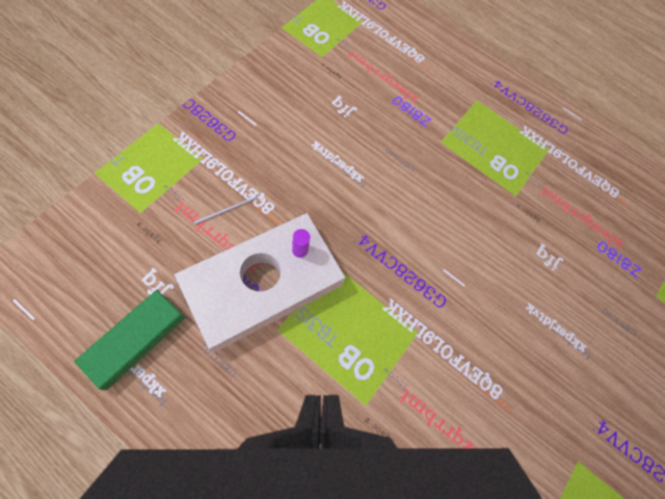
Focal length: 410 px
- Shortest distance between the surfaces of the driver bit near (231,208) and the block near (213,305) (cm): 4.9
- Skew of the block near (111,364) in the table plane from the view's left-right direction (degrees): 48
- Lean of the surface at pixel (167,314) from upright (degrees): 90
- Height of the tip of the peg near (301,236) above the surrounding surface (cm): 3.3
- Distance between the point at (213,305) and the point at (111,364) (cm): 9.5
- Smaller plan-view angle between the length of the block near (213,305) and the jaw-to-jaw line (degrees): 29
